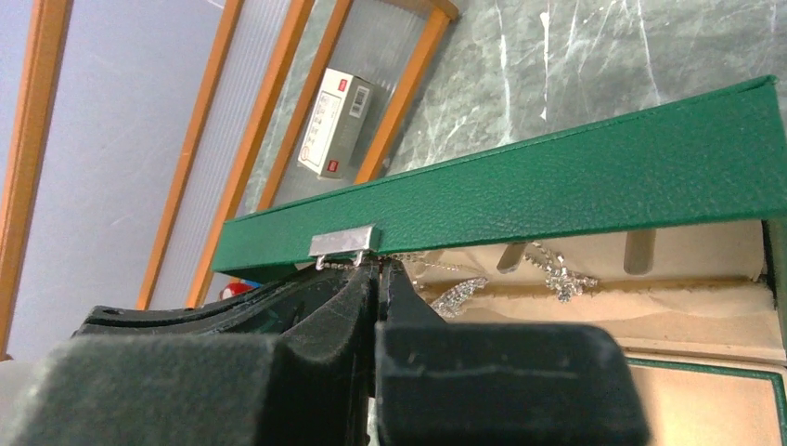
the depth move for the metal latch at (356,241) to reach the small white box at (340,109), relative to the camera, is farther
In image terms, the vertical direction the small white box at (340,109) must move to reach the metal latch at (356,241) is down.
